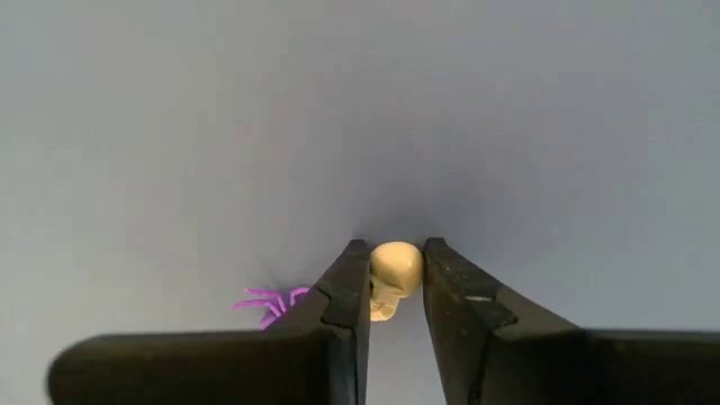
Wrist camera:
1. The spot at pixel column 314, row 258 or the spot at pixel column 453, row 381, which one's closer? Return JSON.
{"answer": "spot at pixel column 453, row 381"}
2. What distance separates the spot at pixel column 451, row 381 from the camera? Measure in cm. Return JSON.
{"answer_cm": 8.1}
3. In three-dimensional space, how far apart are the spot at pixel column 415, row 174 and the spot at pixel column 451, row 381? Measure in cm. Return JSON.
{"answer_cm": 4.9}
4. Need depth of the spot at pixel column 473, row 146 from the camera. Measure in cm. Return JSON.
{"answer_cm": 9.0}
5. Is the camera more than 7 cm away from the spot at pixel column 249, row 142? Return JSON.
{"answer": true}
